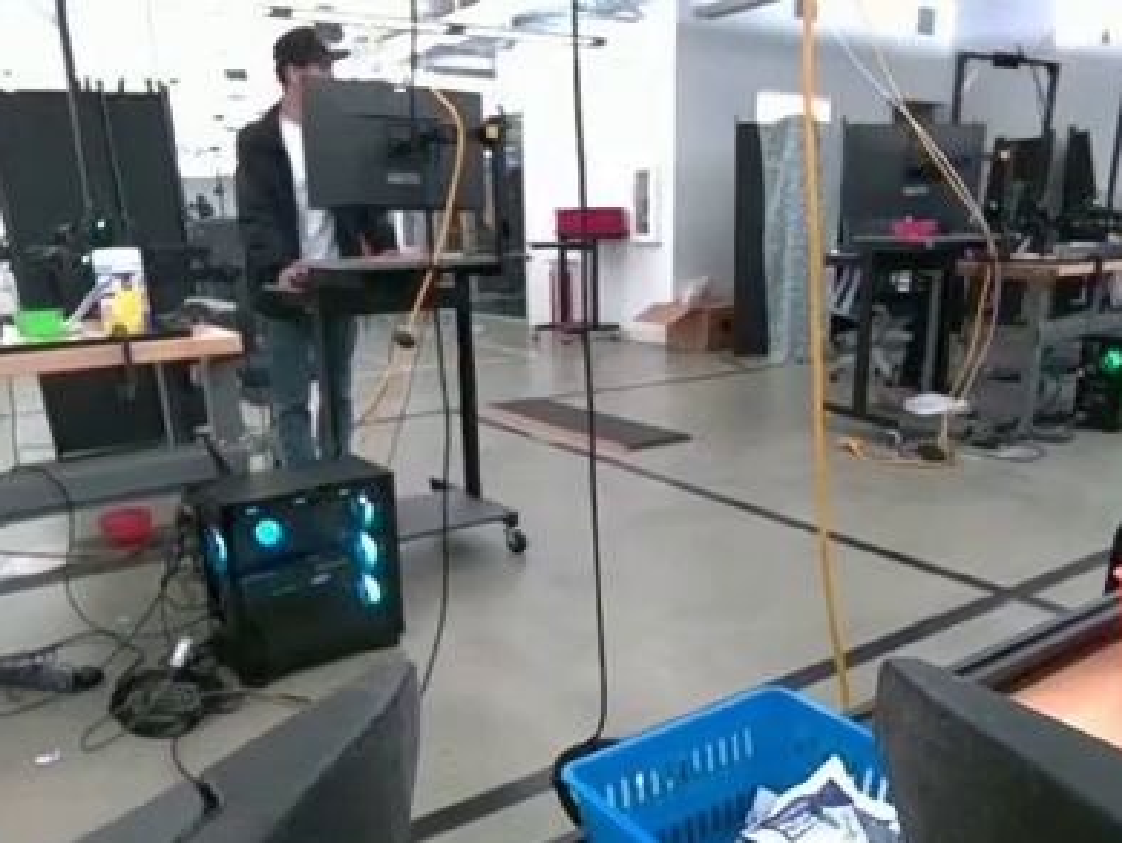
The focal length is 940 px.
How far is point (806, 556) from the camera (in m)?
2.684
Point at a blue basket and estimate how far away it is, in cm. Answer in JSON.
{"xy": [668, 786], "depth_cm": 35.2}
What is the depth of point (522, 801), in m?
1.659
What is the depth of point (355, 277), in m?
2.390
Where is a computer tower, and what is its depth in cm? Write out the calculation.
Location: (297, 522)
Opposite edges: (286, 471), (322, 661)
Size in the image = sqrt((322 - 286)**2 + (661 - 471)**2) = 193 px
Physical size ~ 46.4 cm
Distance = focal length * physical size / size in the image = 940 * 46.4 / 193 = 226.0 cm
